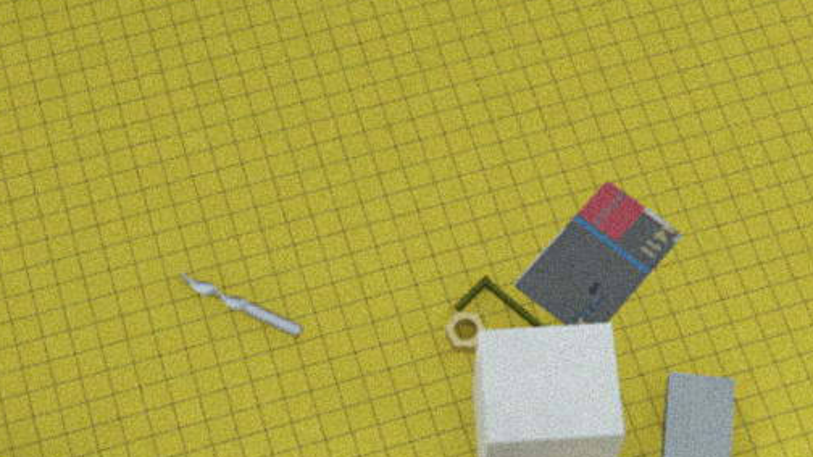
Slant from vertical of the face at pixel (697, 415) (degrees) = 90
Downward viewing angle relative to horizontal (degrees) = 63
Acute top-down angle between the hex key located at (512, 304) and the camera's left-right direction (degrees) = 43
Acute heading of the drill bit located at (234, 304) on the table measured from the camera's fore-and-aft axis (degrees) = 63
